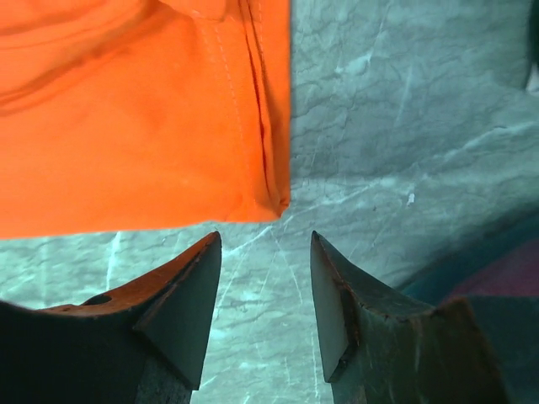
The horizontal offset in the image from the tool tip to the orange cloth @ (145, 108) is 5.7 cm to the left.
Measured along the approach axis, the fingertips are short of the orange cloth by 5.1 cm.
